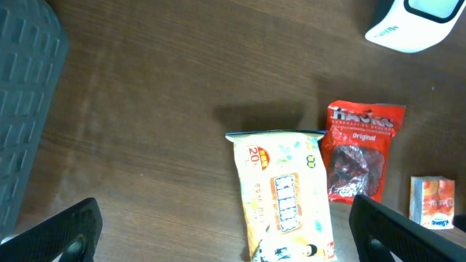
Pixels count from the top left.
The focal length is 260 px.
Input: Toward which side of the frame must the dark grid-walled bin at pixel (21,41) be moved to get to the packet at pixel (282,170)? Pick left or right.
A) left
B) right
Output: B
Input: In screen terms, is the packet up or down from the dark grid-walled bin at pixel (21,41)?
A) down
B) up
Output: A
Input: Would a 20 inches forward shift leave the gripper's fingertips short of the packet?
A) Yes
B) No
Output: B
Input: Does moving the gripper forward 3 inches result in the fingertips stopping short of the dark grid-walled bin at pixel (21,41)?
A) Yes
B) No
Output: A
